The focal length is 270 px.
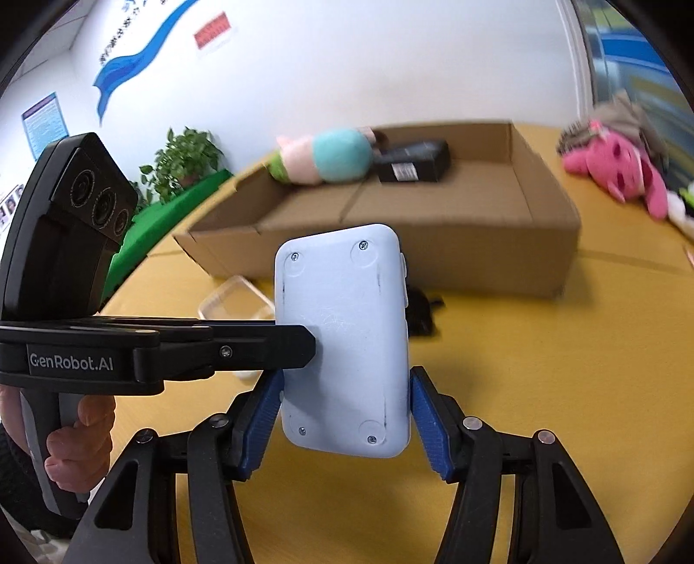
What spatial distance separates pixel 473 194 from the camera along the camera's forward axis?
31.1cm

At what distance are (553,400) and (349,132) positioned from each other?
0.447 meters

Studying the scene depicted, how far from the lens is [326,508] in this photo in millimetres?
121

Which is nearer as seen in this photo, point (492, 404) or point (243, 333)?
point (243, 333)

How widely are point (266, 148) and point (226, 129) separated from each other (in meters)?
0.261

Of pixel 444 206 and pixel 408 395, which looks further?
pixel 444 206

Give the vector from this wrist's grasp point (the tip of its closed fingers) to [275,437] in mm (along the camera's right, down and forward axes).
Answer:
(-48, 61, 34)

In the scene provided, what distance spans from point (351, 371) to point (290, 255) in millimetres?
58

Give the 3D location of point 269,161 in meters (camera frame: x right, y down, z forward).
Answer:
(-0.140, -0.256, 0.443)

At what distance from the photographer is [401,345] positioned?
3.92 inches

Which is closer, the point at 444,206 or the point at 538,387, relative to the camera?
the point at 538,387

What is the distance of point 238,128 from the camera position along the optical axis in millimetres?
1007

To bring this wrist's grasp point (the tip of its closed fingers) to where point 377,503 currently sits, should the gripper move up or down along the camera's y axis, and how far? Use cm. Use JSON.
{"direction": "down", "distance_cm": 8.0}

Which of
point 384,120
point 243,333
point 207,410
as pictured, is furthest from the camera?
point 384,120

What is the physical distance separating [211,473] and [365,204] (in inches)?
14.27

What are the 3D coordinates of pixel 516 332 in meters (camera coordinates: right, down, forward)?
(0.128, 0.026, 0.167)

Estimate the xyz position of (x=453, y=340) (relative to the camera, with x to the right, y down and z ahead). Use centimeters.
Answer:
(7.9, 3.1, 18.0)

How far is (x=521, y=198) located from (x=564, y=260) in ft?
0.625

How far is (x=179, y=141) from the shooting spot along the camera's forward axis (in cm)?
102.5

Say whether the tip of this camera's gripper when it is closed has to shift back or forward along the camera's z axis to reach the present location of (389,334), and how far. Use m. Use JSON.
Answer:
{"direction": "back", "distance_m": 0.030}

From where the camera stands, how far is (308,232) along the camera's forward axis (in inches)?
8.02

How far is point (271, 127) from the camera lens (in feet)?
3.175

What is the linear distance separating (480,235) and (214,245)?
0.258m

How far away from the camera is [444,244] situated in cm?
17.1

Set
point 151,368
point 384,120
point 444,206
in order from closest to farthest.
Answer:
point 151,368 → point 444,206 → point 384,120

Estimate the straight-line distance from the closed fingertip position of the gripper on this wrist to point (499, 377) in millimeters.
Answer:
105

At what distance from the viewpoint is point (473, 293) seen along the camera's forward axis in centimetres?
20.4
